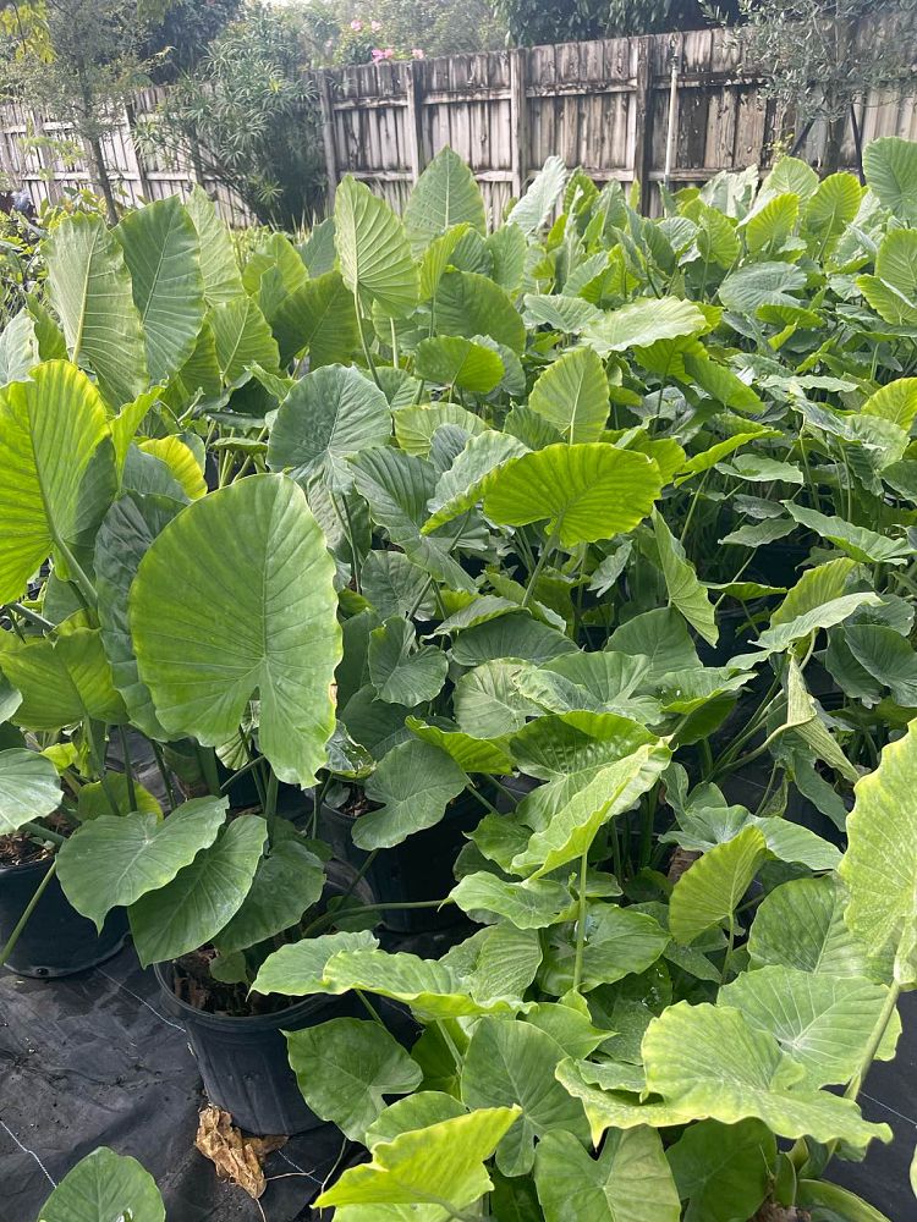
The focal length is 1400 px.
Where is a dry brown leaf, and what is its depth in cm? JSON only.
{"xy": [234, 1150], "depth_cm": 205.6}
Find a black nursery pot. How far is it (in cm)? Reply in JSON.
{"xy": [259, 1042], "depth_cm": 198.4}
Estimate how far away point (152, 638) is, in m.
1.620
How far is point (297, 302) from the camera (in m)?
2.588
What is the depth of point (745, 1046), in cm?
140.0
